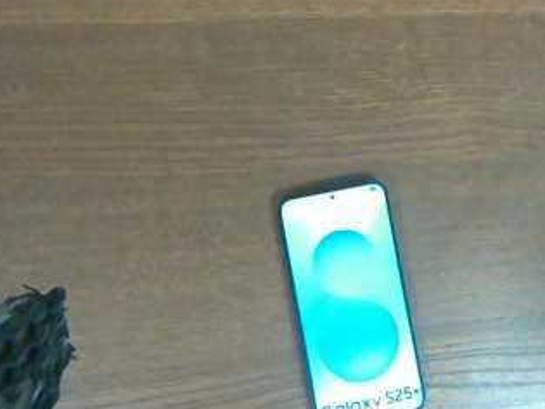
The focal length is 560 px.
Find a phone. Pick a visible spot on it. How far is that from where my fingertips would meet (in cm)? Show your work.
Where the fingertips would meet: at (329, 330), depth ≈ 9.5 cm
Phone: at (336, 219), depth ≈ 38.4 cm
Ahead = object depth - fingertip depth = 38.4 - 9.5 = 28.9 cm
Right of the fingertips ≈ 0.2 cm
Down from the fingertips ≈ 2.6 cm
Distance = √(ahead² + right² + down²) = √(28.9² + 0.2² + 2.6²) = 29.0 cm
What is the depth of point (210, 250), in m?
0.380
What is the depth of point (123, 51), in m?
0.383
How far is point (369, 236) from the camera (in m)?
0.385
